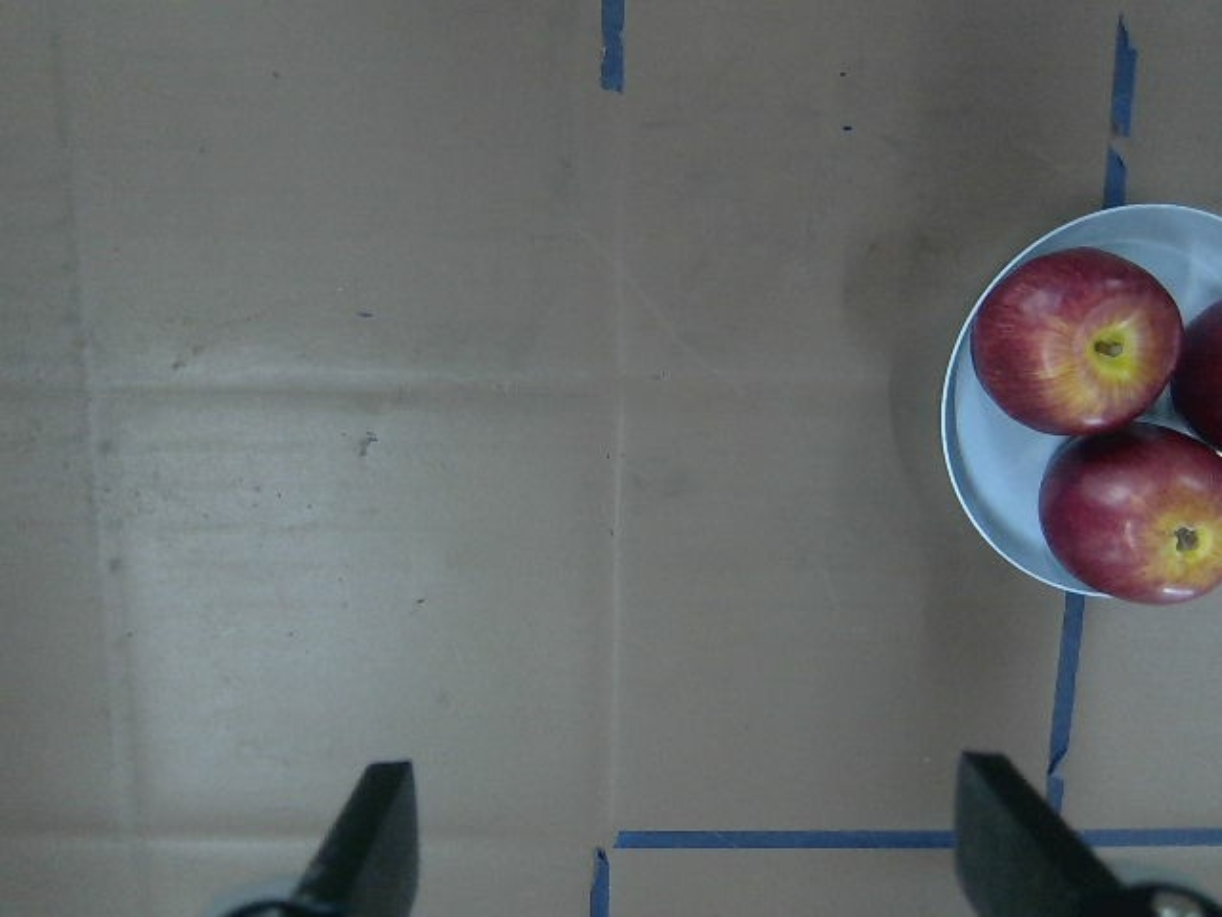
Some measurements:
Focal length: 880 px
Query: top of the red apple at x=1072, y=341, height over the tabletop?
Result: It reaches 7 cm.
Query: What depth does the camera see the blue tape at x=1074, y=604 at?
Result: About 44 cm from the camera.
